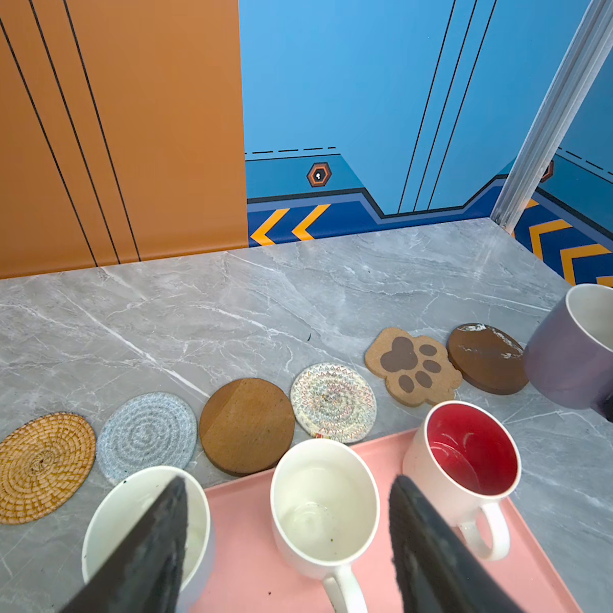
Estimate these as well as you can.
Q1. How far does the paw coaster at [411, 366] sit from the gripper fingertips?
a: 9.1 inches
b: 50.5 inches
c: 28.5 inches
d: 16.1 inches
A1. d

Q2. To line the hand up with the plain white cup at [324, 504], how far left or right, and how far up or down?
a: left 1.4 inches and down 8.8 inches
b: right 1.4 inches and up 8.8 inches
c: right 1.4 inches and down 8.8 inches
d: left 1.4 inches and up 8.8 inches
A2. c

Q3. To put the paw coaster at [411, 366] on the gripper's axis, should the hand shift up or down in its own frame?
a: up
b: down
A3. b

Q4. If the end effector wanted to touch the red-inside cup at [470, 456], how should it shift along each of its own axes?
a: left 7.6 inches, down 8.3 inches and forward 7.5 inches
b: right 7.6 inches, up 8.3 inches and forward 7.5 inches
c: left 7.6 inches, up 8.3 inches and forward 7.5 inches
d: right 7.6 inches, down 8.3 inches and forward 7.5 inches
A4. d

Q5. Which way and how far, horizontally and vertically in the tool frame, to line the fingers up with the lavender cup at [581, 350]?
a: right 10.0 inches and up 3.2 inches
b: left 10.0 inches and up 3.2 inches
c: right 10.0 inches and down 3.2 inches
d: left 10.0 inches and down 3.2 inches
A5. c

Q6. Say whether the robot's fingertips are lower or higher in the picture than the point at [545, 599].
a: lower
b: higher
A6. b

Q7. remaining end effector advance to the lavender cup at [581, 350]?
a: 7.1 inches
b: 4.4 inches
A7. a

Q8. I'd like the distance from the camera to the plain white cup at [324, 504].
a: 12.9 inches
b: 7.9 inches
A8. a

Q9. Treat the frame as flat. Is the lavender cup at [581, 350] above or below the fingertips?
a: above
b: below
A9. a

